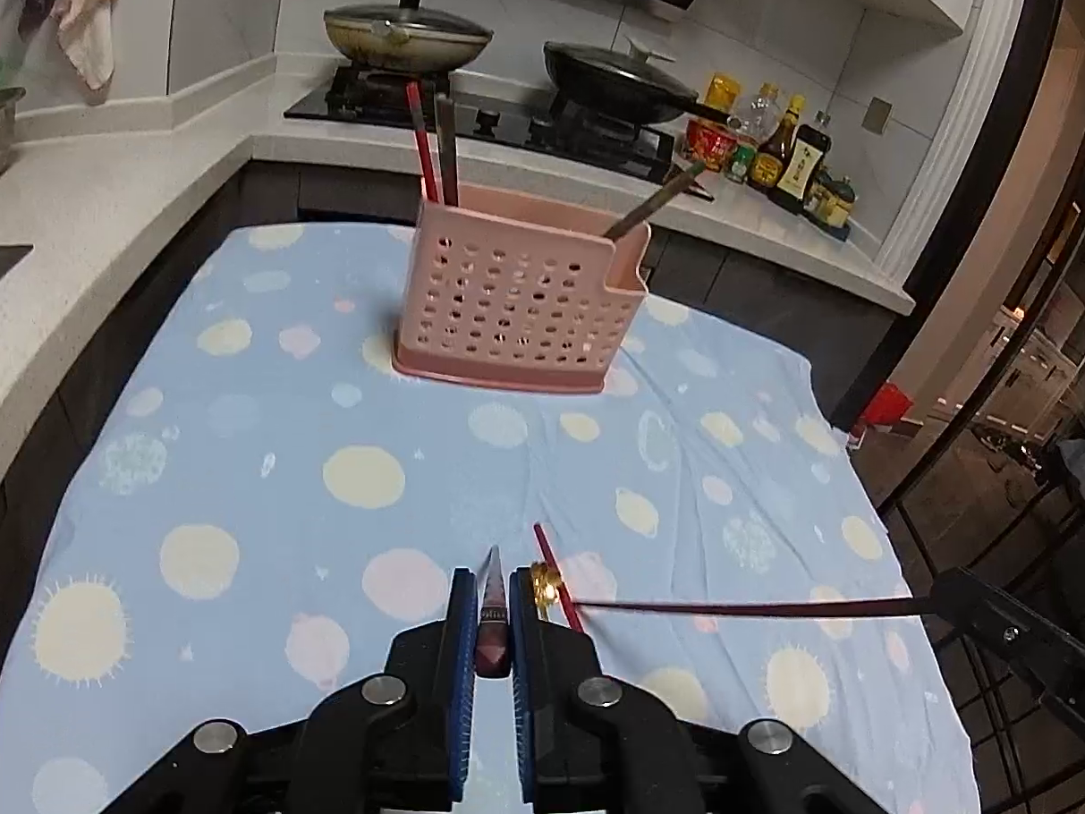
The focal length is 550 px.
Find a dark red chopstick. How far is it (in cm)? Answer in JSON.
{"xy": [413, 91], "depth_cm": 33.4}
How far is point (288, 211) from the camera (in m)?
0.753
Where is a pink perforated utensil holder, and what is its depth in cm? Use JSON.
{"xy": [518, 297], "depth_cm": 39.2}
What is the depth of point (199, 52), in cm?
62.6
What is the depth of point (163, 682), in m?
0.224
